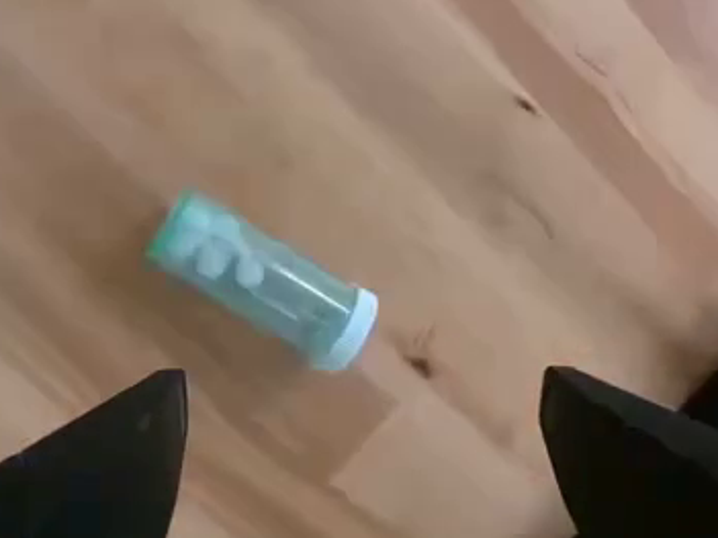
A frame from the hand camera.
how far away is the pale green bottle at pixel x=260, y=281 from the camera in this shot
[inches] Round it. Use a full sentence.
Relative to the camera, the pale green bottle at pixel x=260, y=281 sits at a depth of 7 in.

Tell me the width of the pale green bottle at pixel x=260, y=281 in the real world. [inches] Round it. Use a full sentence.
The real width of the pale green bottle at pixel x=260, y=281 is roughly 1 in.

